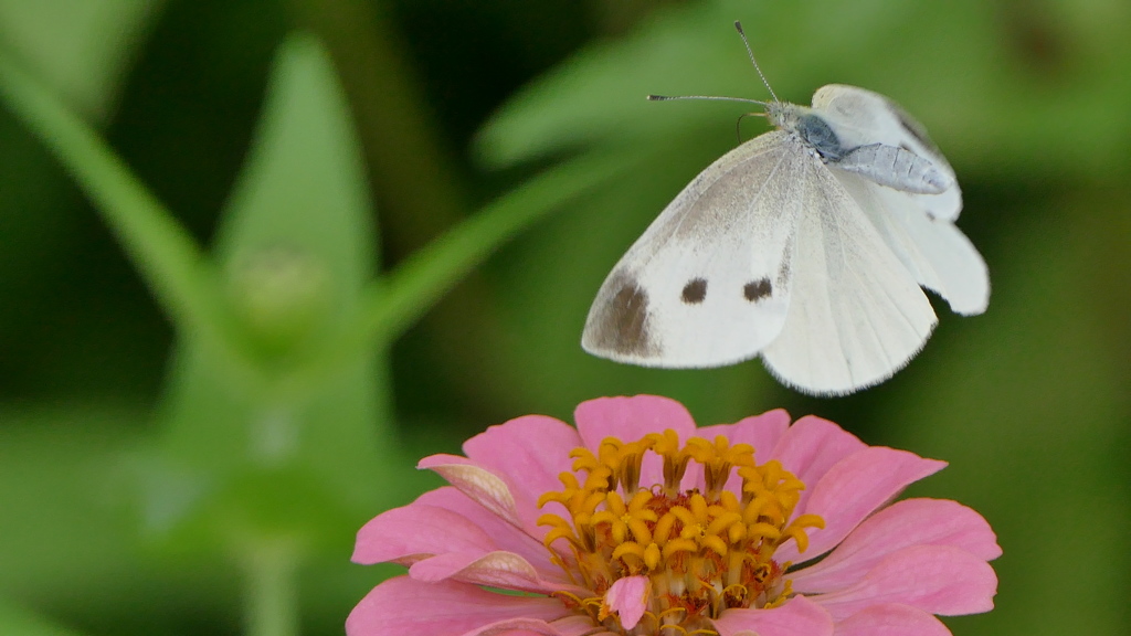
the pink flower at (676, 532) distance from lens (inches) ... 5.2
length (the pink flower at (676, 532)) (inches) ... 1.9
the white butterfly at (799, 252) depth from viewpoint (inches) ... 5.7
distance the pink flower at (676, 532) to the white butterfly at (799, 252) (inches) ... 1.1
